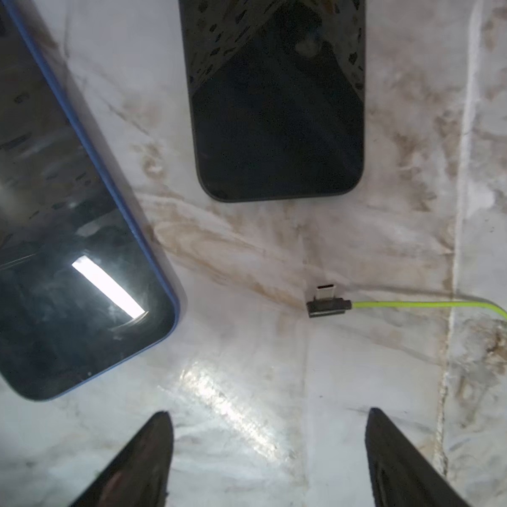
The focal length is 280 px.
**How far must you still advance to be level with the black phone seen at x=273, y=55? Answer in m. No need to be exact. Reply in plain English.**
Along the tool axis, the black phone seen at x=273, y=55 sits beyond the tool tip by 0.07 meters.

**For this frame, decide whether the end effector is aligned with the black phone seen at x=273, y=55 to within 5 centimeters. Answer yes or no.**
no

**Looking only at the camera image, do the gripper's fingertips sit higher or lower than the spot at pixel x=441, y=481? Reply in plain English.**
The gripper's fingertips are higher in the camera image.

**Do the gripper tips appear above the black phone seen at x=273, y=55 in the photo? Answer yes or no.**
No.

